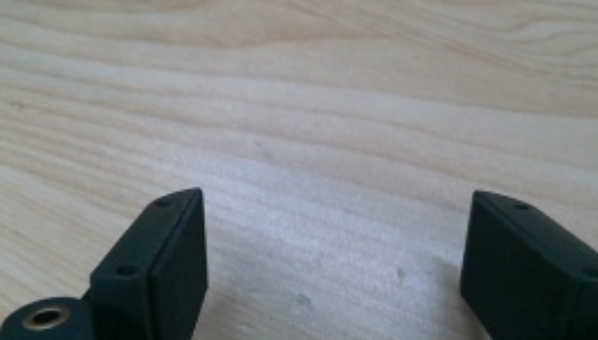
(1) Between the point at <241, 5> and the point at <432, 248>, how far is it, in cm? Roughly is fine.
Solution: That's roughly 10 centimeters.
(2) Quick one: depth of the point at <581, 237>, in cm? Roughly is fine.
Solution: The point at <581, 237> sits about 12 centimeters away.
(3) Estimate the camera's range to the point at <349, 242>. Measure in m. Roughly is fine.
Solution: 0.12 meters or so.
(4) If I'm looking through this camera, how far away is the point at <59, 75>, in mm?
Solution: The camera is 155 millimeters from the point at <59, 75>.
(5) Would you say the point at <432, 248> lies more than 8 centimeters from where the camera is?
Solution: yes
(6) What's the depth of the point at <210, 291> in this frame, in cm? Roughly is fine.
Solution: Estimated at 11 centimeters.
